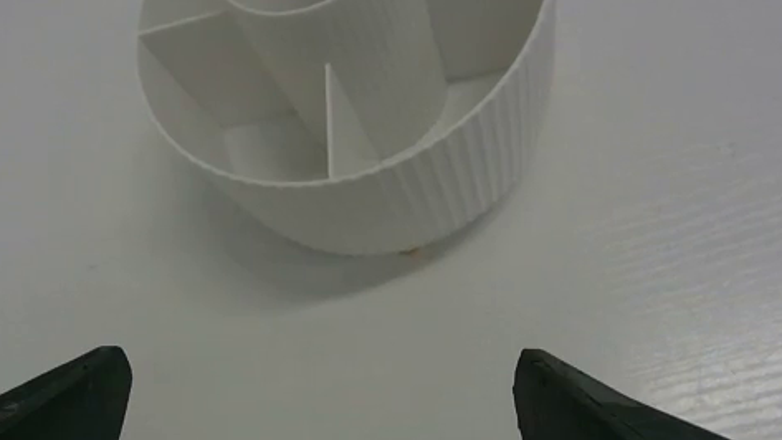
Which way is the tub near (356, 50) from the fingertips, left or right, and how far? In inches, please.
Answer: 0.4 inches to the right
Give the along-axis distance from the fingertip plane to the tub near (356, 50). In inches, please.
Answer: Roughly 4.7 inches
